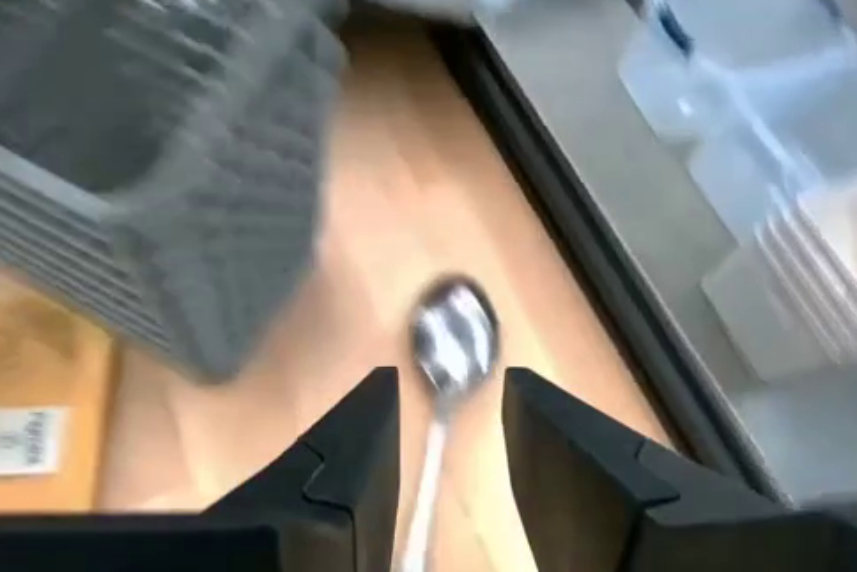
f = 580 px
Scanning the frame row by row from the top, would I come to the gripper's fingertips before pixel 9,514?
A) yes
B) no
A) yes

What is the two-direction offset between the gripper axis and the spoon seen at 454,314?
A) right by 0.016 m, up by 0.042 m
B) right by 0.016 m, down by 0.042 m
B) right by 0.016 m, down by 0.042 m

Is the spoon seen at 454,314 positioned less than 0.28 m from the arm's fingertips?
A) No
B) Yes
B) Yes

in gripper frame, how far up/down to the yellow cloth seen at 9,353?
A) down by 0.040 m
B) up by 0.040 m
A) down by 0.040 m

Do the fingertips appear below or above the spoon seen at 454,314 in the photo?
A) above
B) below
B) below

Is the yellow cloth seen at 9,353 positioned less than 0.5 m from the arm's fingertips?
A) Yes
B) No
A) Yes

